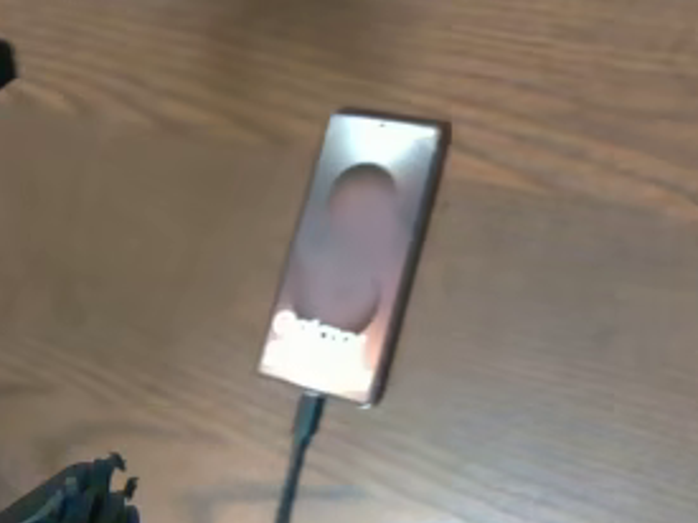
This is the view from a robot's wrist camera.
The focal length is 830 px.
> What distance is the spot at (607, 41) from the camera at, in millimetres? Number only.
443
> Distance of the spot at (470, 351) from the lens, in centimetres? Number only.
44.3
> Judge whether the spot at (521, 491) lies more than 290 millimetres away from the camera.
Yes.
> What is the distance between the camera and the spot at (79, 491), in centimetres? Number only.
9.3
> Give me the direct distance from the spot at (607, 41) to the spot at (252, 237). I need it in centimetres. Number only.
24.0
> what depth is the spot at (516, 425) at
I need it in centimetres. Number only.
42.6
